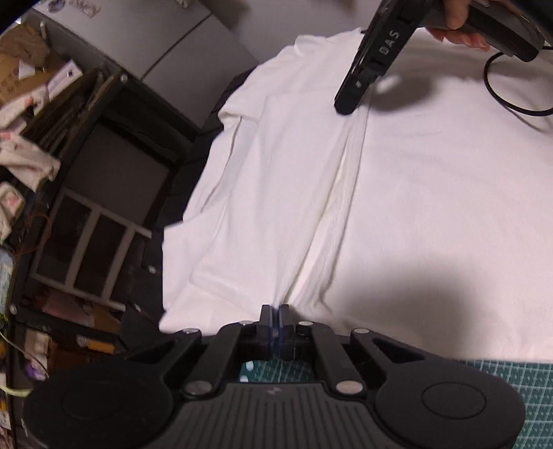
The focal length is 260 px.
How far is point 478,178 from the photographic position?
0.406ft

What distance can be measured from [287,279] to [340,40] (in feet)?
1.142

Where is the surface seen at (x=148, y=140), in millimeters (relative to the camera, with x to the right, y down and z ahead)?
(-722, -634, 1246)

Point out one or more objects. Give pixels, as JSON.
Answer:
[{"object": "green cutting mat", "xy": [511, 380]}]

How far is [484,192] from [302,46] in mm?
363

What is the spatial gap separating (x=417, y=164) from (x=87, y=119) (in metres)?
0.943

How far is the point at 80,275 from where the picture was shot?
963 mm

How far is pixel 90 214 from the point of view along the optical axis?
37.67 inches

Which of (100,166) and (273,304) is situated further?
(100,166)

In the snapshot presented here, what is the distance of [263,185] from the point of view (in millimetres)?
229

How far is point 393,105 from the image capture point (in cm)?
18.2

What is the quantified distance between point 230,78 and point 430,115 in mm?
1087

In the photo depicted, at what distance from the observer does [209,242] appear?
251 millimetres

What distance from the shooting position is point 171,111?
819 millimetres

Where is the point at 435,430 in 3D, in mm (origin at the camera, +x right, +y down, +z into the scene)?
(37, 41, 39)

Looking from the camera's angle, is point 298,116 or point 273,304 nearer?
point 273,304

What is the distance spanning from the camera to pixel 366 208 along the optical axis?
0.165 meters

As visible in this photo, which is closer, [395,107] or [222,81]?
[395,107]
